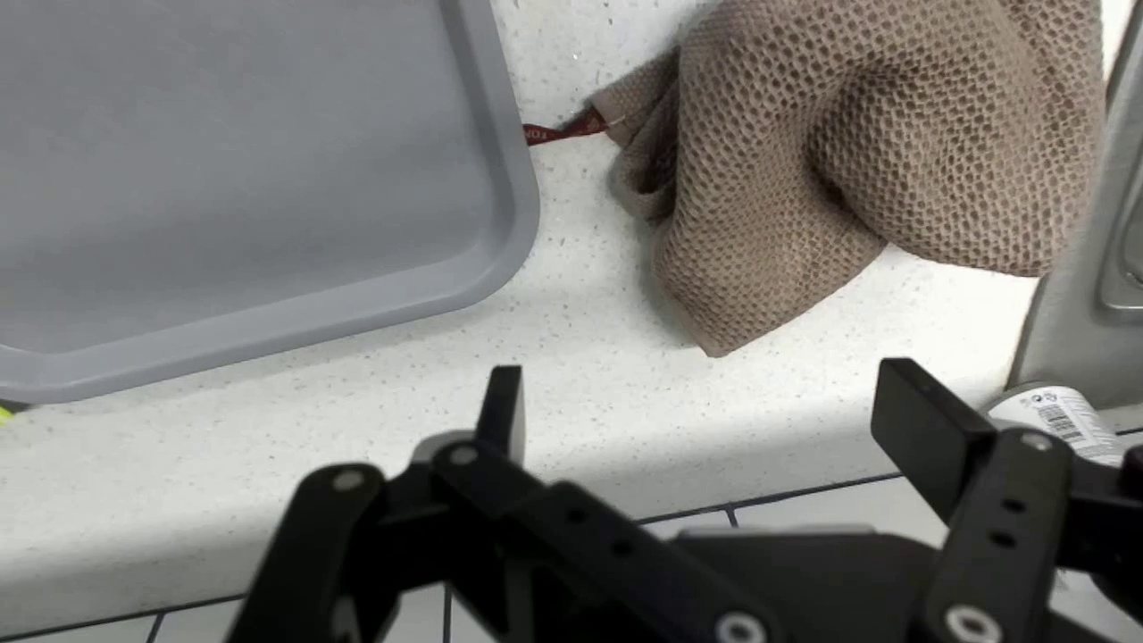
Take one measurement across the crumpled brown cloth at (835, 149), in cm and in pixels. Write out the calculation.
True size ≈ 21.3 cm
Endpoints: (622, 203), (1103, 82)
Size in the image = √((1103 - 622)² + (203 - 82)²) = 496 px
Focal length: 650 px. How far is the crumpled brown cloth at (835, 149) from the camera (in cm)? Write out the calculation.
Depth = focal length · true size / size in the image = 650 · 21.3 / 496 = 27.9 cm
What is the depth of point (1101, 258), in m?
0.387
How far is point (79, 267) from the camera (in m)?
0.304
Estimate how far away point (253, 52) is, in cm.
26.1
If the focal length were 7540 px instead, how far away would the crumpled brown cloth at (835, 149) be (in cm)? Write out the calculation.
Depth = focal length · true size / size in the image = 7540 · 21.3 / 496 = 323.8 cm
